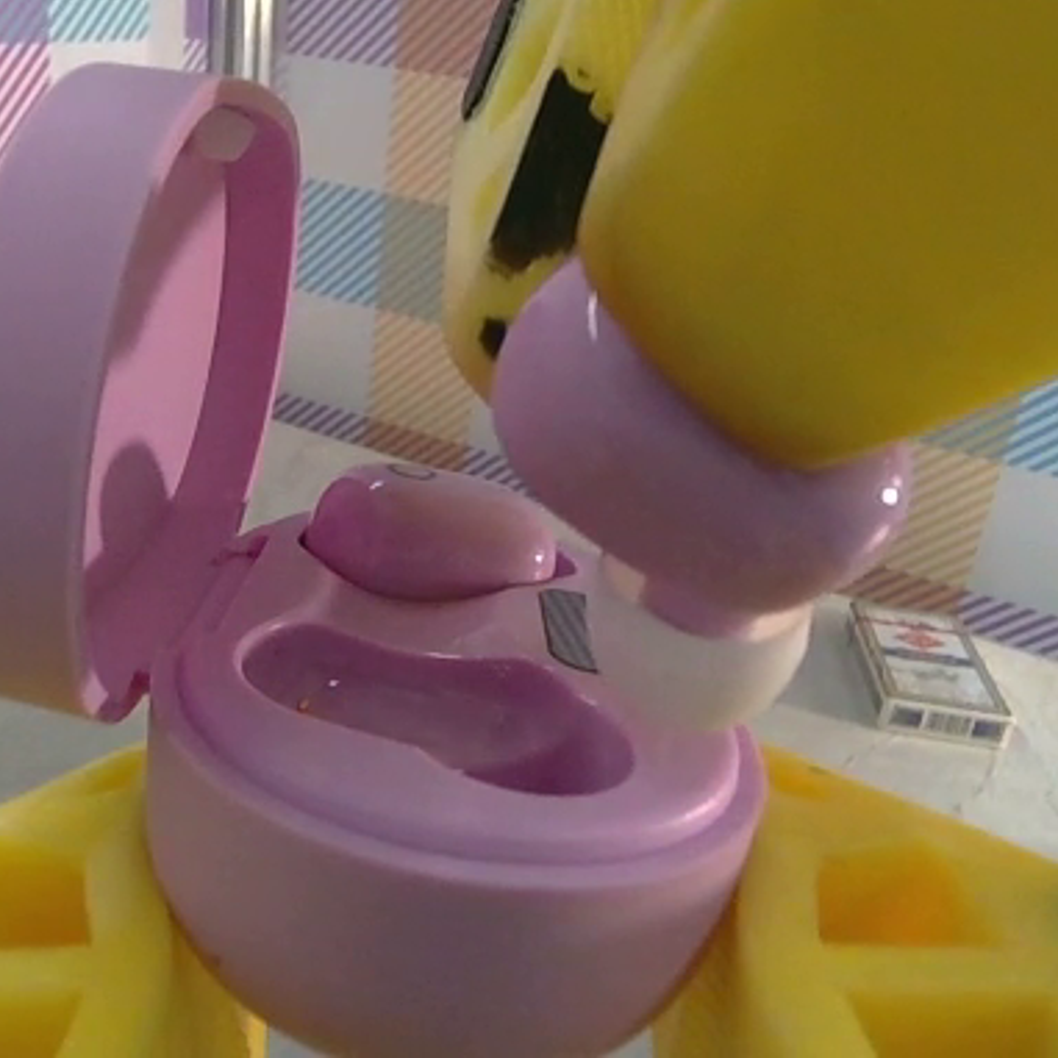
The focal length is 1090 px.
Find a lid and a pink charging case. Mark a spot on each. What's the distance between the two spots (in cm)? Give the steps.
Lid: pixel (48, 365), depth ≈ 5.9 cm
Pink charging case: pixel (429, 848), depth ≈ 5.4 cm
Offset across the image ≈ 3.2 cm
Depth offset = 5.9 - 5.4 = 0.5 cm
Total distance = √(offset across the image² + depth offset²) = √(3.2² + 0.5²) = 3.2 cm
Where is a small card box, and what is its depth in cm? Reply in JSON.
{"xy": [928, 681], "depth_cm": 53.0}
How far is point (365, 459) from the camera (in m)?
0.744
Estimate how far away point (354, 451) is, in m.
0.753
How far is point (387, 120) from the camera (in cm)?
77.5
